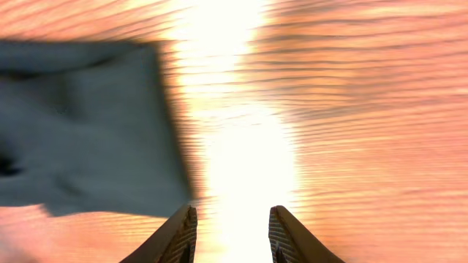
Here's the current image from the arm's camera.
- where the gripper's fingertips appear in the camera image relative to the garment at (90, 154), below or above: below
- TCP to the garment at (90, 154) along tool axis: 15.2cm
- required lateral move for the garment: left
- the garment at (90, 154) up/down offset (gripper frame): down 6.1cm
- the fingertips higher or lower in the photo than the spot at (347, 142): lower
